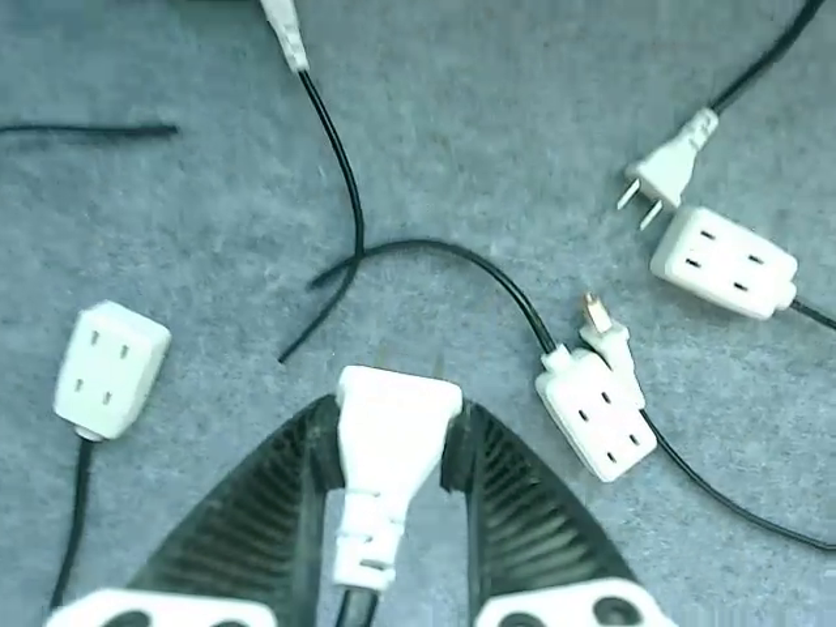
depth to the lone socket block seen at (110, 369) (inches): 9.2
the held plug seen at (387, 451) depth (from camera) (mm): 114
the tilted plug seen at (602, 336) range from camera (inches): 9.2
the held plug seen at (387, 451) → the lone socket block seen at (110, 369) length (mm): 167
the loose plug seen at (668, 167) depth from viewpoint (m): 0.233
